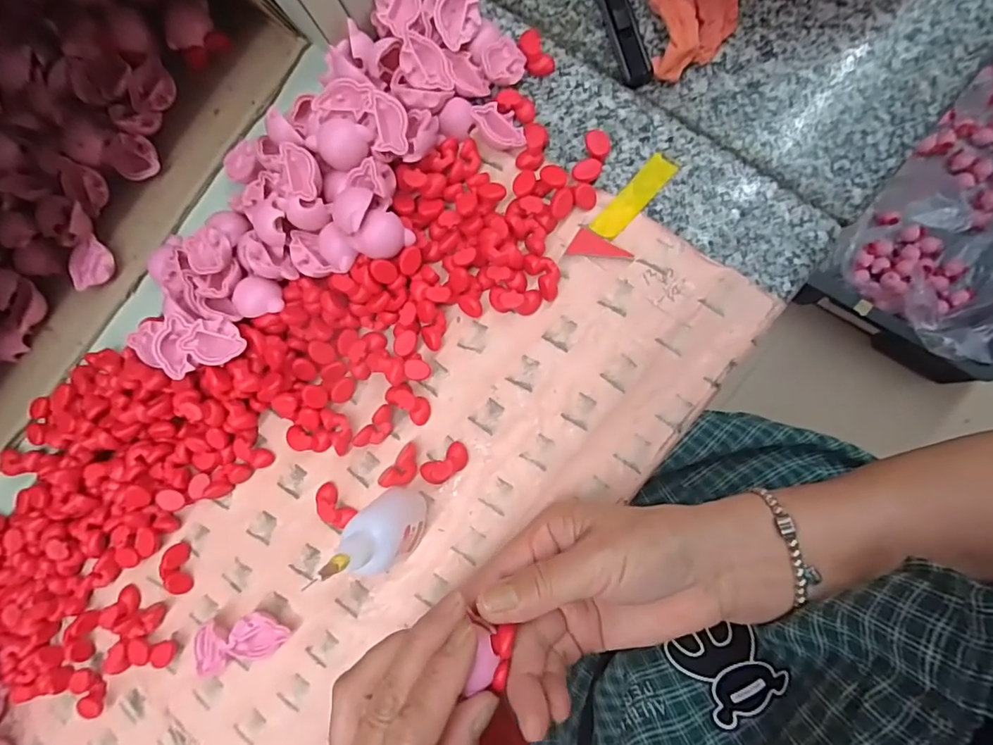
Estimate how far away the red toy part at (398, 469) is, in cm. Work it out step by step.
Endpoints: (415, 445), (381, 486)
Real size: about 3.3 cm
Size in pixels = sqrt((415 - 381)^2 + (486 - 445)^2) = 53 px
Focal length: about 530 px
Depth = focal length * real size / size in pixels = 530 * 3.3 / 53 = 33.0 cm
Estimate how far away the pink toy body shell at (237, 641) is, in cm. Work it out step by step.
Endpoints: (194, 659), (290, 628)
Real size: about 6.2 cm
Size in pixels = sqrt((290 - 194)^2 + (659 - 628)^2) = 101 px
Depth = focal length * real size / size in pixels = 530 * 6.2 / 101 = 32.5 cm
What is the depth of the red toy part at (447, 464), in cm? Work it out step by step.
Endpoints: (424, 480), (466, 449)
Real size: about 3.2 cm
Size in pixels = sqrt((466 - 424)^2 + (480 - 449)^2) = 52 px
Depth = focal length * real size / size in pixels = 530 * 3.2 / 52 = 32.6 cm
